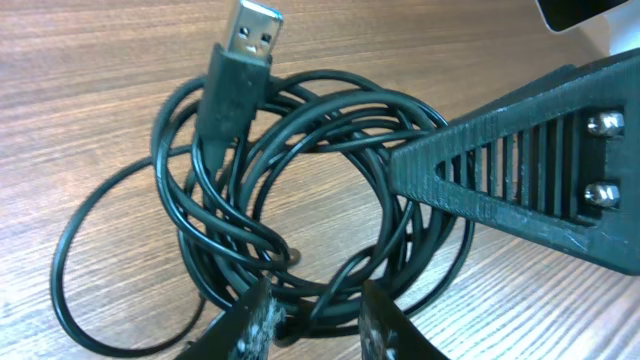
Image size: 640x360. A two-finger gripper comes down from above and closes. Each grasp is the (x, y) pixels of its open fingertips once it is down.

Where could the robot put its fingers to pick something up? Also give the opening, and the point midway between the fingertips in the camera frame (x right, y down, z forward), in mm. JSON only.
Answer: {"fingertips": [[408, 258], [485, 252]], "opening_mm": 61, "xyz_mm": [83, 48, 208]}

